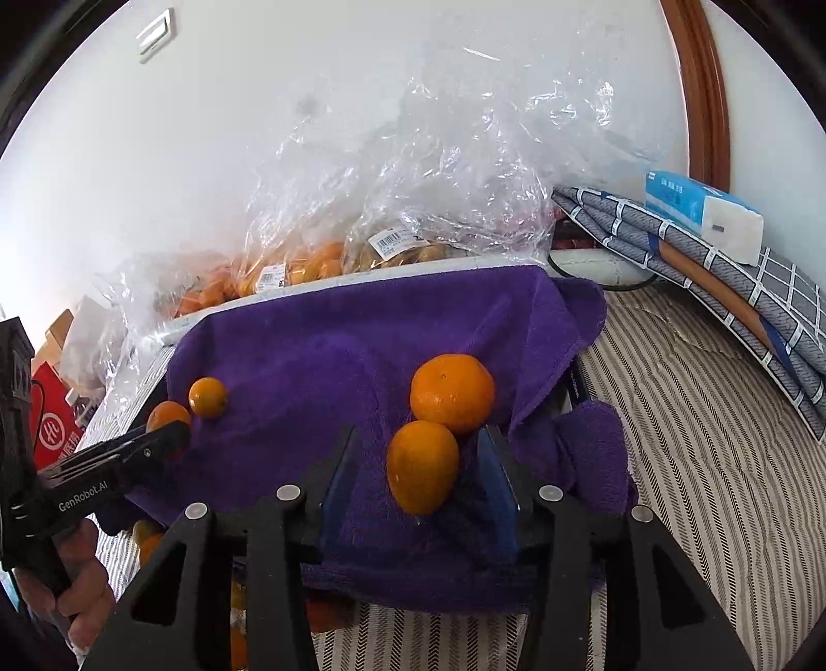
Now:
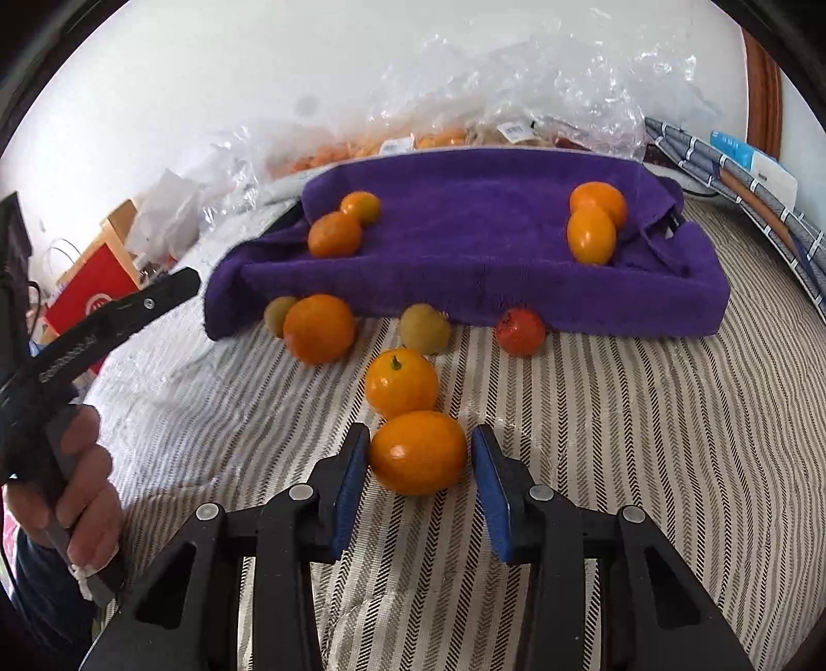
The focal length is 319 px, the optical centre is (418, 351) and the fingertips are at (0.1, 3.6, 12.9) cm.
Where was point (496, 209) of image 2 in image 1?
[343, 386]
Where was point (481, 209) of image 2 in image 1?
[327, 389]
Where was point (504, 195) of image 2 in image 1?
[353, 363]
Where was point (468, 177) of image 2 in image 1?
[324, 327]
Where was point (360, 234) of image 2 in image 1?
[204, 434]
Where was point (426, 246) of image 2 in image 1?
[259, 456]
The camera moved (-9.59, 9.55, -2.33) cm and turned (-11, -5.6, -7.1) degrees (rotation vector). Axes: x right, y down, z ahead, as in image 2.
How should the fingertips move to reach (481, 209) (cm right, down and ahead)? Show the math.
Match in image 1: (327, 389)
Lens distortion: too large to triangulate
Estimated depth: about 23.6 cm
Right of the camera: about 5.2 cm
Down from the camera: about -11.5 cm
From the fingertips = (right, down, depth) - fingertips = (5.2, -11.5, 23.6) - (0.1, 3.6, 12.9) = (5.1, -15.1, 10.7) cm
Would the fingertips close on that exact spot? no
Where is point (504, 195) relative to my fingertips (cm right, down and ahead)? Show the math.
Match in image 1: (353, 363)
Lens distortion: too large to triangulate
Estimated depth: about 24.2 cm
Right of the camera: about 7.3 cm
Down from the camera: about -13.3 cm
From the fingertips = (right, down, depth) - fingertips = (7.3, -13.3, 24.2) - (0.1, 3.6, 12.9) = (7.2, -16.9, 11.3) cm
Would the fingertips close on that exact spot? no
